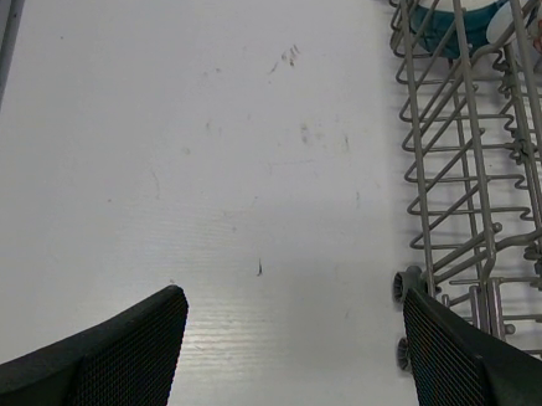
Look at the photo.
If you stretched a string from the spot at pixel column 92, row 66 straight to the spot at pixel column 433, row 376, how long would it be?
43 centimetres

So how far is the spot at pixel column 356, row 86 from the spot at pixel column 333, row 60?
4 centimetres

I need to know which is nearer the camera, the spot at pixel column 356, row 86 or the spot at pixel column 433, row 376.
The spot at pixel column 433, row 376

distance from the spot at pixel column 112, row 150 to the spot at pixel column 5, row 142?
9 centimetres

How far into the scene is the spot at pixel column 112, row 150, counting from the camera?
43 centimetres

How far does the camera sit from the spot at pixel column 333, row 60?
48 centimetres

